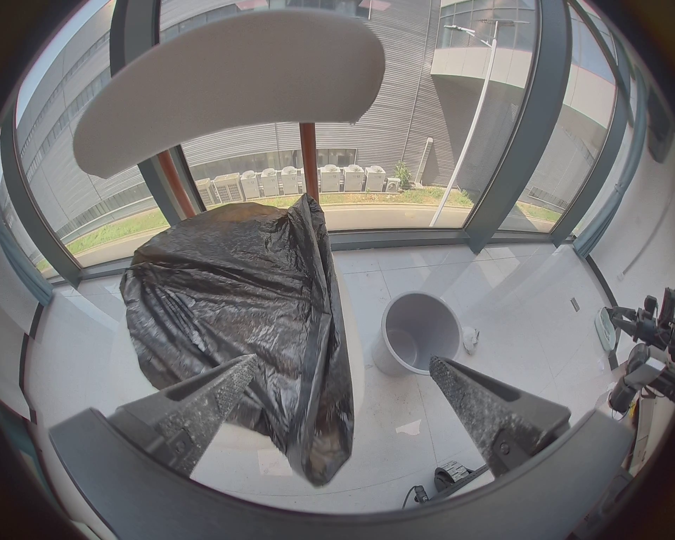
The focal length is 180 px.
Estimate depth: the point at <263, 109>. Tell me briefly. Estimated at 15.9 centimeters.
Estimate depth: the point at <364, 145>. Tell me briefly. Estimated at 60.0 centimeters.
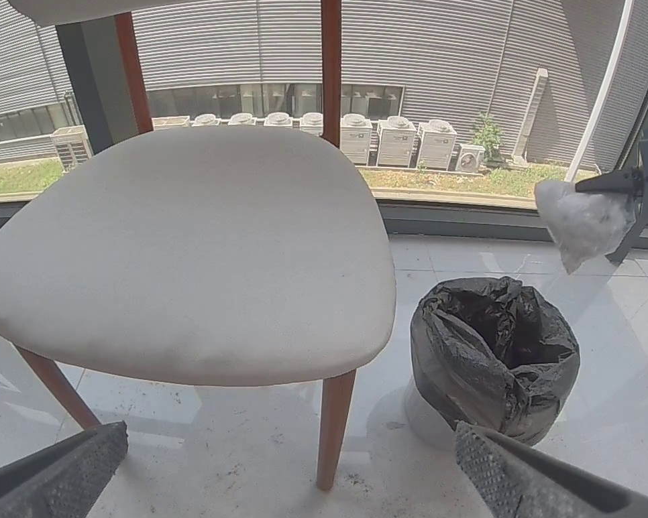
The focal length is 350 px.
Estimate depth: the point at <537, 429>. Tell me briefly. Estimated at 35.9 centimeters.
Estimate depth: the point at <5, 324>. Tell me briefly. Estimated at 19.4 centimeters.
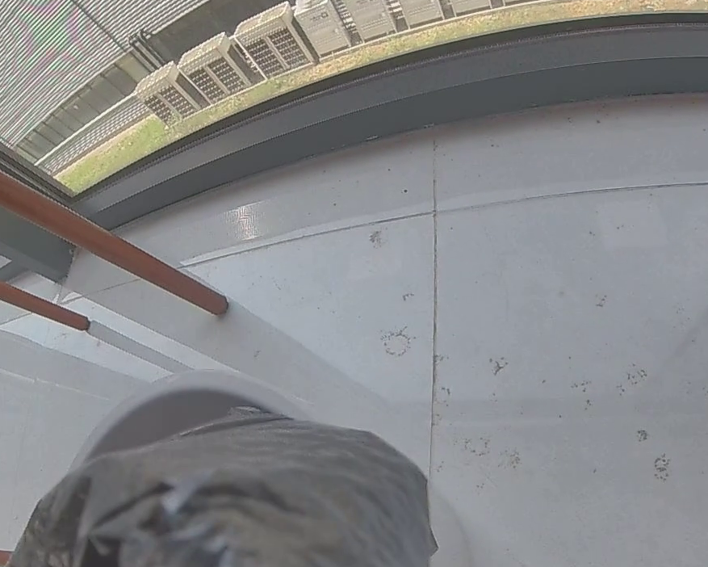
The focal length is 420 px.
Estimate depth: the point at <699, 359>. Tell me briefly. Estimated at 29.1 centimeters.
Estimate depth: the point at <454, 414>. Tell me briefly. Estimated at 35.9 centimeters.
